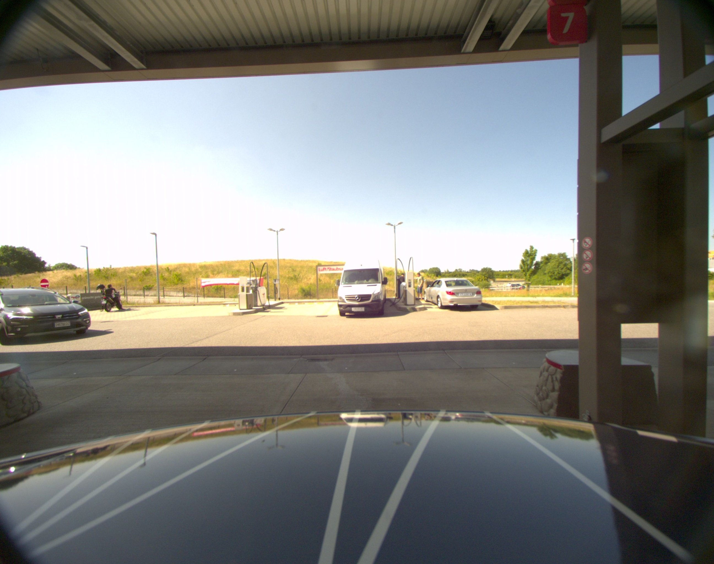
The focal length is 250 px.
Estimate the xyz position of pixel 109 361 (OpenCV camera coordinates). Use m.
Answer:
(-5.68, 1.75, 5.72)

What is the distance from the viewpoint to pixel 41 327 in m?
7.35

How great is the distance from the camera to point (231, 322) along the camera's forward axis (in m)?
10.7

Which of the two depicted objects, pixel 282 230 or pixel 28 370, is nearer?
pixel 28 370

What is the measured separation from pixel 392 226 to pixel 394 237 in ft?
2.38

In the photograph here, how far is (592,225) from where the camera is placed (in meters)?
2.07

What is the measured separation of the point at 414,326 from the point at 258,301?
8.87 meters

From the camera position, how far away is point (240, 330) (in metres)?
9.04

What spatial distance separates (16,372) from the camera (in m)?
5.23

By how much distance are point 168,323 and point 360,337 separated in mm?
9106

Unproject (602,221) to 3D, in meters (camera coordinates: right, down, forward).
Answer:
(1.97, -0.52, 2.03)

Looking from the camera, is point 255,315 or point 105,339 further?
point 255,315

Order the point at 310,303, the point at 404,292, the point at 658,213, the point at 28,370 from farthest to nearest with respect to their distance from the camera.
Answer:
the point at 310,303
the point at 404,292
the point at 28,370
the point at 658,213

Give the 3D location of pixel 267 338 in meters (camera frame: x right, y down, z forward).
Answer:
(-2.77, 1.63, 7.65)

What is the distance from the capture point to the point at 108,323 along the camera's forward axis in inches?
468

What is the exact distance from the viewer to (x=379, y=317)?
10.8 meters

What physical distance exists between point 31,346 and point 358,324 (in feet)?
32.5

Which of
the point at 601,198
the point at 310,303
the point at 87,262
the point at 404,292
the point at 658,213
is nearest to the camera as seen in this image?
the point at 601,198

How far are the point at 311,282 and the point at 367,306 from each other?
31.8m

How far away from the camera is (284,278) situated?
43.0m

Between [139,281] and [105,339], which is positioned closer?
[105,339]

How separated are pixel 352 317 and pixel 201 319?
23.7ft

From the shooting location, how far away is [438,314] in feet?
37.1
